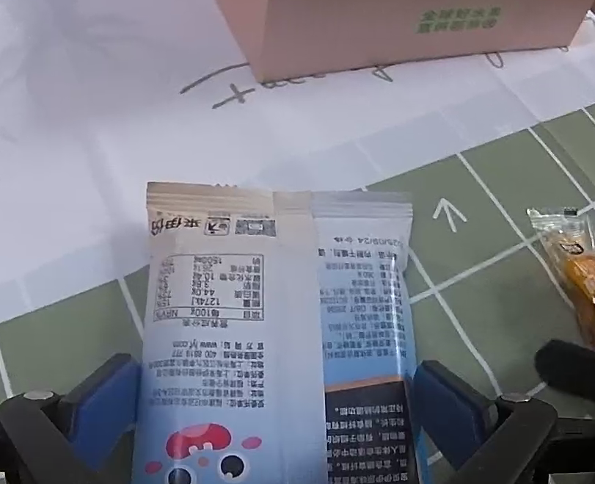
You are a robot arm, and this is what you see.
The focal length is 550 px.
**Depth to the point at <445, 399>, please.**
Its depth is about 0.121 m.

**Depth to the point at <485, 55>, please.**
Its depth is about 0.271 m.

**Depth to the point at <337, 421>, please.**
Its depth is about 0.144 m.

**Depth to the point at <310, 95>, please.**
Its depth is about 0.235 m.

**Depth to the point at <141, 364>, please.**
Its depth is about 0.153 m.

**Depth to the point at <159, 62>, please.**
Its depth is about 0.236 m.

